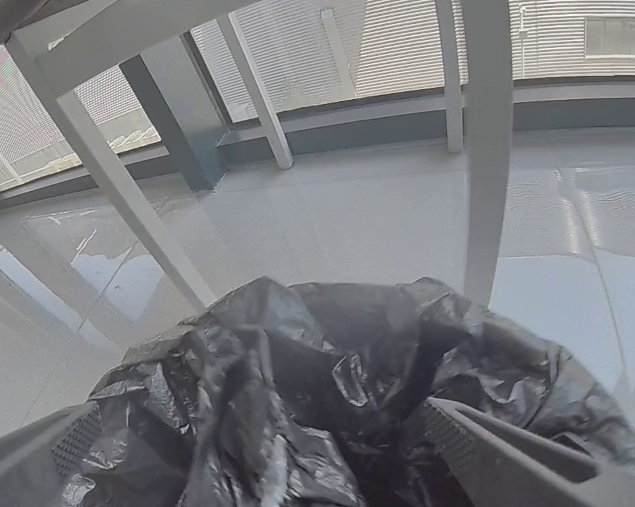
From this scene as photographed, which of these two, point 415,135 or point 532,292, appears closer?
point 532,292

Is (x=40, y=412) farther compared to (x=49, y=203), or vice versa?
(x=49, y=203)

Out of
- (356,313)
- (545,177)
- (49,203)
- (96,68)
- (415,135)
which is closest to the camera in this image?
(356,313)

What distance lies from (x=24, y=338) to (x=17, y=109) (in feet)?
2.819

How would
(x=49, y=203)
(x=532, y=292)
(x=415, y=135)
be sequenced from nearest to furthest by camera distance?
(x=532, y=292) < (x=415, y=135) < (x=49, y=203)

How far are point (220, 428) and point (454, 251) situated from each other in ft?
1.329

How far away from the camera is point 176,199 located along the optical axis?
28.87 inches

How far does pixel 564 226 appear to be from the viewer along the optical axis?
0.424m

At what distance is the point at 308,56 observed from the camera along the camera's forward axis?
0.633m

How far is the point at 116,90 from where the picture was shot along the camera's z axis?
2.444 feet

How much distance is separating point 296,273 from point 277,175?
27.4 centimetres

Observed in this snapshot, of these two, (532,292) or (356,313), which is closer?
(356,313)

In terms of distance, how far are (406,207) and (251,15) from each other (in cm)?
47.9

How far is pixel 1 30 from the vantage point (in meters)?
0.151

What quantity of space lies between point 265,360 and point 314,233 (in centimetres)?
42.2

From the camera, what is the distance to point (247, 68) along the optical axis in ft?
1.800

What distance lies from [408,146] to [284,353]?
1.950ft

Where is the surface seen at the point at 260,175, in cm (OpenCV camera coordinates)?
(-11.9, -16.5, 70.7)

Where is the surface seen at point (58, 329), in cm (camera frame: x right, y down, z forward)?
(-49.3, 15.5, 54.0)

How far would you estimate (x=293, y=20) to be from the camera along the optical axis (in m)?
0.582

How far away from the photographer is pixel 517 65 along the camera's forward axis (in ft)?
1.875

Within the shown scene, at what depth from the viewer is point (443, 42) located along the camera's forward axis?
475 millimetres

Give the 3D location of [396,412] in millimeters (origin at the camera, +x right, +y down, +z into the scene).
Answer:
(29, 55, 116)
